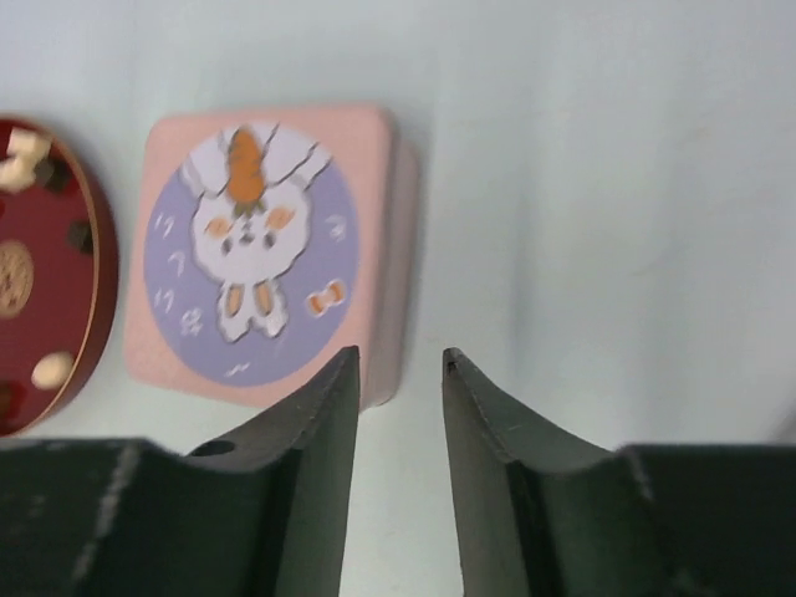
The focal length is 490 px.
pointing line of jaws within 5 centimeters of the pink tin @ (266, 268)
no
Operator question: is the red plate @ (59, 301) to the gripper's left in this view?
yes
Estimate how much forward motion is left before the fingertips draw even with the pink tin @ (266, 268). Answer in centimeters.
11.5 centimeters
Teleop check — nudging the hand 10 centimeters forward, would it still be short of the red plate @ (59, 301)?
yes
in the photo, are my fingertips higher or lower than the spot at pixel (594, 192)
lower
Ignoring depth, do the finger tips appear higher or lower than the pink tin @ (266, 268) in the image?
lower
